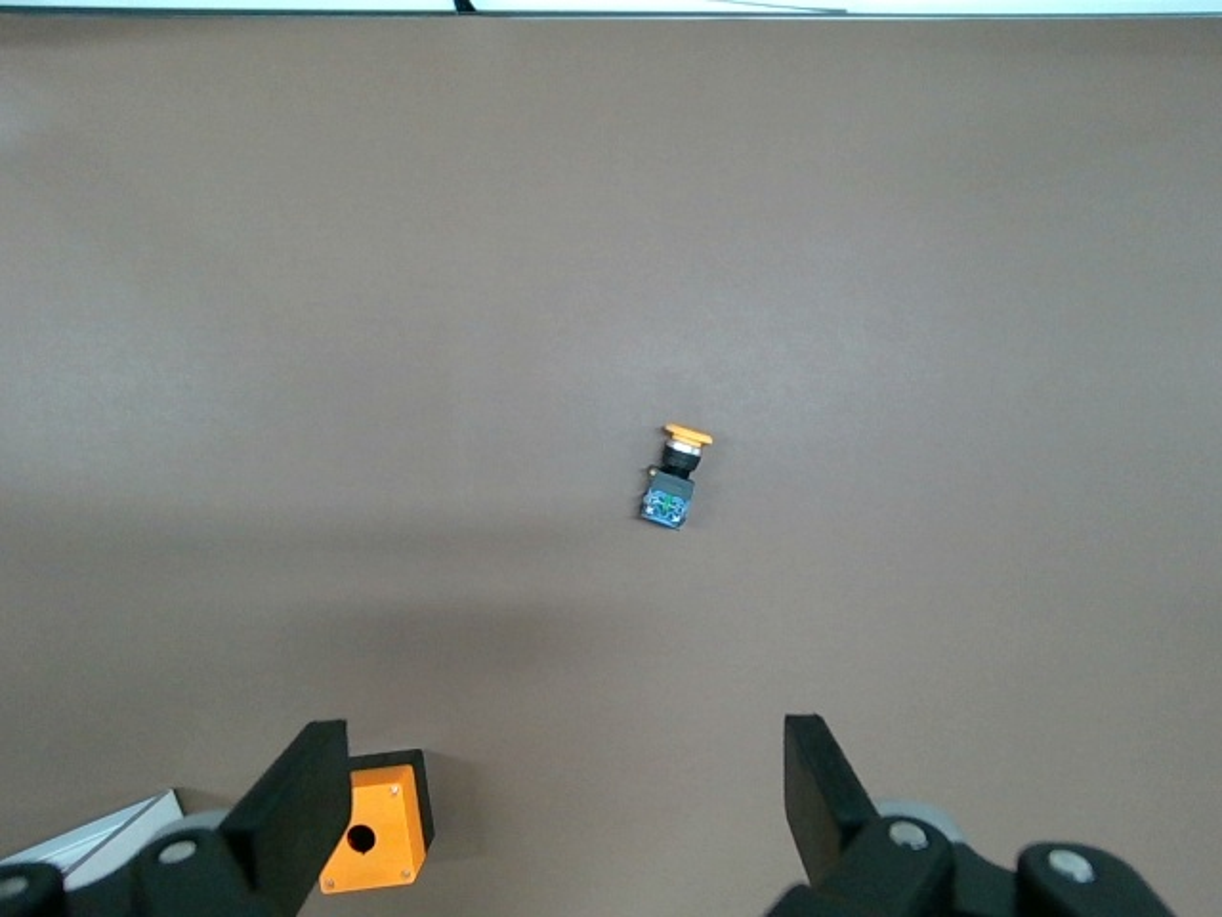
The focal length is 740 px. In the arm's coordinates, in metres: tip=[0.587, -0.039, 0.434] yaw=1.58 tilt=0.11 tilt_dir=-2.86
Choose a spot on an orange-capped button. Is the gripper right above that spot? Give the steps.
Orange-capped button: at (673, 480)
Spot straight below the gripper: (613, 527)
Offset right in the image ≈ 0.047 m
Offset up in the image ≈ 0.039 m
Image right, in the arm's axes = (cos(yaw), sin(yaw)) = (cos(1.58), sin(1.58)) = (-0.009, 1.000)
Image up, in the arm's axes = (-sin(yaw), cos(yaw)) = (-1.000, -0.009)
Move = offset right · image right + offset up · image up = 0.047 · (-0.009, 1.000) + 0.039 · (-1.000, -0.009) = (-0.039, 0.047) m
New position = tip + move = (0.587, -0.039) + (-0.039, 0.047) = (0.548, 0.008) m
Distance to move = √((-0.039)² + 0.047²) = 0.061 m
Lined up (within 0.02 m)? 0.061 ≥ 0.02, so no
